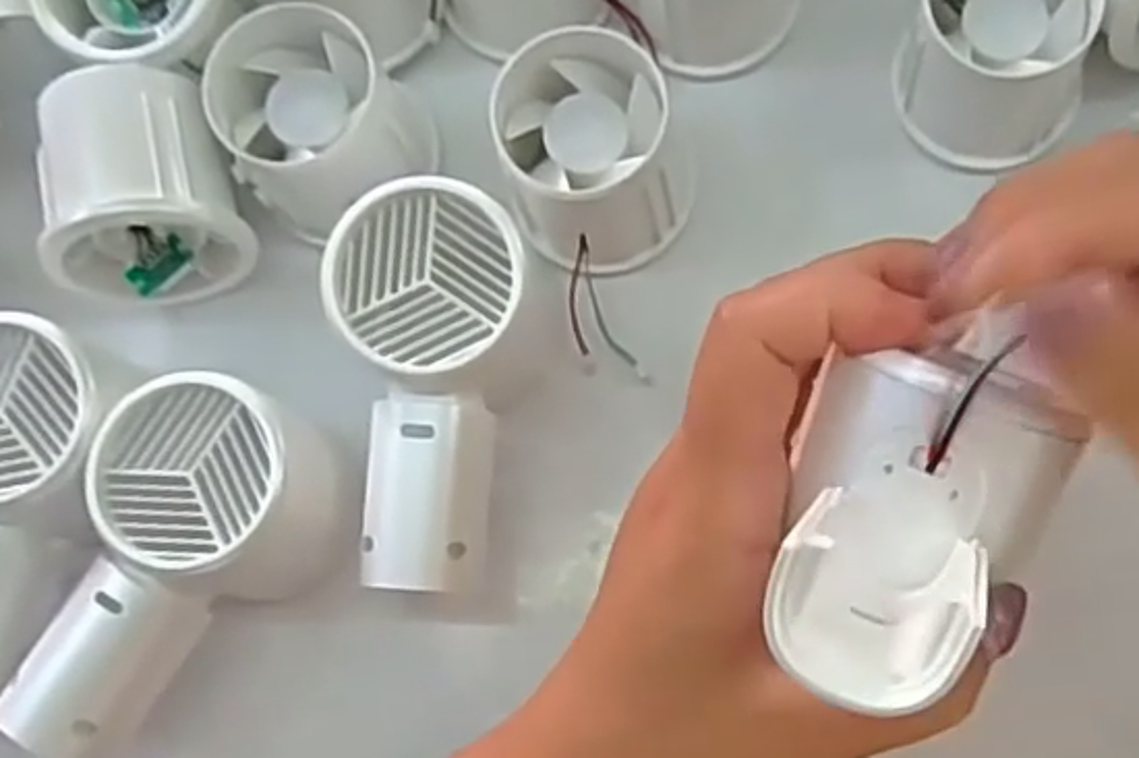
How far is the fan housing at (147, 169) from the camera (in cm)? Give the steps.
Edges: (150, 66), (150, 301)
True size ≈ 7.1 cm
Apparent size = 301 − 66 = 235 px
Focal length ≈ 1190 px
Depth = focal length × true size ÷ apparent size = 1190 × 7.1 ÷ 235 = 36.0 cm
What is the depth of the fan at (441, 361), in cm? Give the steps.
Edges: (415, 175), (473, 595)
True size ≈ 12.3 cm
Apparent size = √((473 − 415)² + (595 − 175)²) = 424 px
Depth = focal length × true size ÷ apparent size = 1190 × 12.3 ÷ 424 = 34.5 cm
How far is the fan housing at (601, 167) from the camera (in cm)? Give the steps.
Edges: (593, 25), (593, 277)
True size ≈ 7.6 cm
Apparent size = 277 − 25 = 252 px
Depth = focal length × true size ÷ apparent size = 1190 × 7.6 ÷ 252 = 35.9 cm
